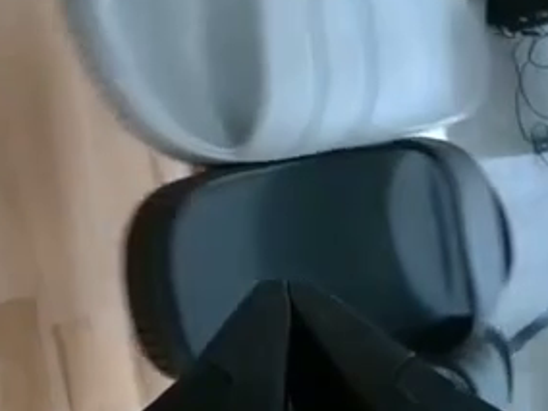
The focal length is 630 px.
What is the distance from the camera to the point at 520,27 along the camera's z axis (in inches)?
110.19

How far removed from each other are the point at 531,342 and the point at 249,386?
117.62 inches

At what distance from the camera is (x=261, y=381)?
0.068 meters

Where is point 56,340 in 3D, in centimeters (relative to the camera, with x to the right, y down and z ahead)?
(-12.7, 7.9, 35.9)

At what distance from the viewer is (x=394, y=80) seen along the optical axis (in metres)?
0.270

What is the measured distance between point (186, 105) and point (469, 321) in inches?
7.28

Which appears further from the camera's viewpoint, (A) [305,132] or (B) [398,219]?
(B) [398,219]

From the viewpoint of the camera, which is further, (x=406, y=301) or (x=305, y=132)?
(x=406, y=301)

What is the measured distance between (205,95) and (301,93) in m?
0.040

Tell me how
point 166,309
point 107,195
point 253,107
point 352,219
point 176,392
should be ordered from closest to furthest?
point 176,392, point 166,309, point 253,107, point 352,219, point 107,195

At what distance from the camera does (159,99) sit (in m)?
0.205

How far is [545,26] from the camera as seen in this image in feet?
9.360

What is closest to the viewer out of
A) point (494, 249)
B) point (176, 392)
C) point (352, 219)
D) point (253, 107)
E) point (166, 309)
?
point (176, 392)

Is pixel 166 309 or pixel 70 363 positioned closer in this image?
pixel 166 309

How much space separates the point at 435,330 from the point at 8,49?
0.914 feet

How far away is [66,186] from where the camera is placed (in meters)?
0.371

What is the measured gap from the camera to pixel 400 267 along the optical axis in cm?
30.0

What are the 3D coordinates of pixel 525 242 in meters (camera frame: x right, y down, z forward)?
(1.102, 0.160, 2.821)

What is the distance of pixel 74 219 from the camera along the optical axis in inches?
14.68

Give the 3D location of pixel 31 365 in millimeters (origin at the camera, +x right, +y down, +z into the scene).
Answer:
(-138, 91, 348)

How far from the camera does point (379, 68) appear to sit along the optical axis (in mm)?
262

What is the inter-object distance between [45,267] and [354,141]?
0.645ft
